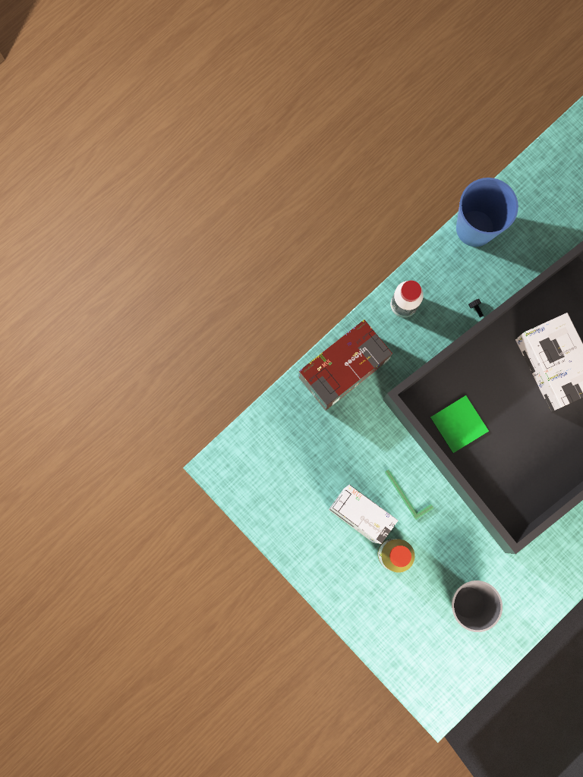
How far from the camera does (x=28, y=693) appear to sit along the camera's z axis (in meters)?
2.348

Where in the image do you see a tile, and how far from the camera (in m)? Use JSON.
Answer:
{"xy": [459, 424], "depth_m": 1.559}

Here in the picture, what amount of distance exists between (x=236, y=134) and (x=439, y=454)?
1333mm

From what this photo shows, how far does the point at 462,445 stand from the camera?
155.4 centimetres

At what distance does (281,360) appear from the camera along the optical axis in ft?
8.056

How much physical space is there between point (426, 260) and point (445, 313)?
91 mm

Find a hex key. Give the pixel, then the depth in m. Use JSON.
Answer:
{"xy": [405, 498], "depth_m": 1.543}

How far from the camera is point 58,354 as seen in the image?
8.064ft

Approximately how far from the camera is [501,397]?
61.74 inches

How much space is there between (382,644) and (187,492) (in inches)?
38.71

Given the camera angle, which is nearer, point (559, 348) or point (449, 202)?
point (559, 348)

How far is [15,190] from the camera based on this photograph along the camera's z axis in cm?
251.5

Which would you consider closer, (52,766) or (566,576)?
(566,576)

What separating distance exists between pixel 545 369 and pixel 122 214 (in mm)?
1342

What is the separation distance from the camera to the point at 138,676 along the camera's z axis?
2353mm

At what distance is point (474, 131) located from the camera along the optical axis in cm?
253.6

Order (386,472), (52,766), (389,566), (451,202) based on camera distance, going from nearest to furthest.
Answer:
1. (389,566)
2. (386,472)
3. (52,766)
4. (451,202)

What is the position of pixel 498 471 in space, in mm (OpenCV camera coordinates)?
(320, 128, 1552)

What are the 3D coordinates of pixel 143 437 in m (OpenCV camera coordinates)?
(-0.357, 0.118, 2.430)
